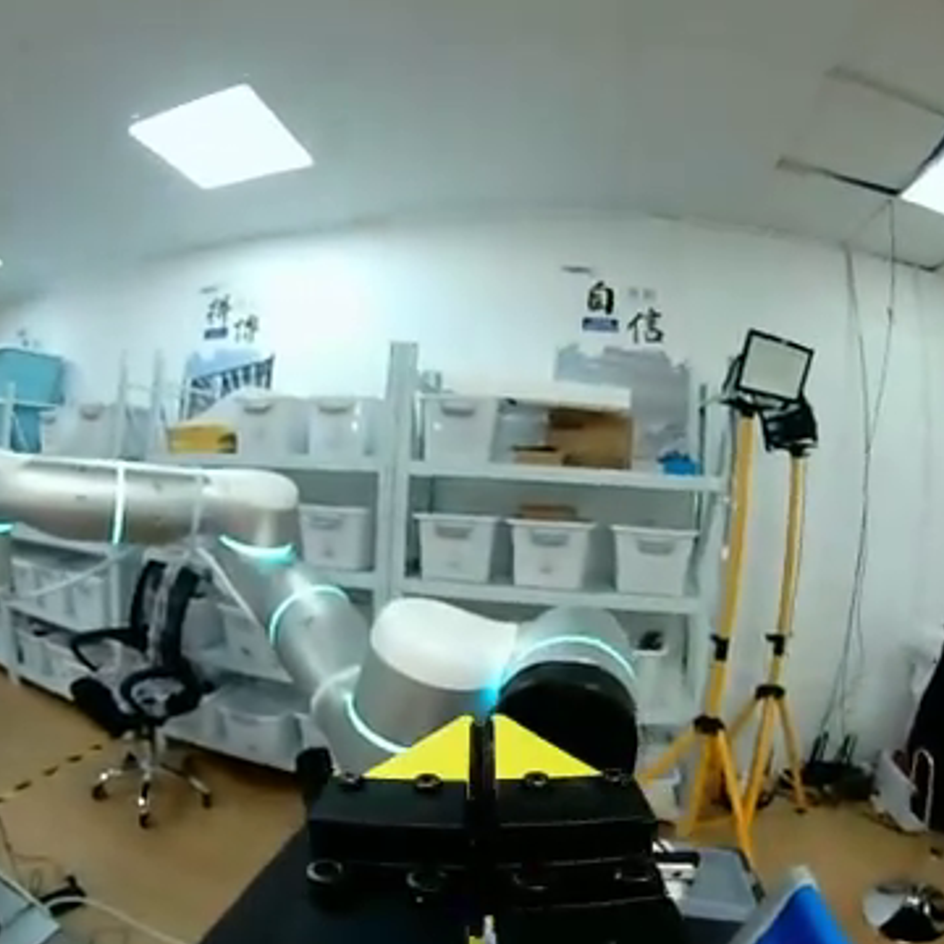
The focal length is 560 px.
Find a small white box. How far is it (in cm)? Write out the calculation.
Location: (460, 544)
Edges: (420, 548), (494, 548)
Span in the image = 494 - 420 = 74 px
True span ≈ 25.6 cm
Depth = focal length * true span / span in the image = 560 * 25.6 / 74 = 193.7 cm
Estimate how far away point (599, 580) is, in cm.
198.1
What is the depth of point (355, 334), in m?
2.482
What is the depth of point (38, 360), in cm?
251.5
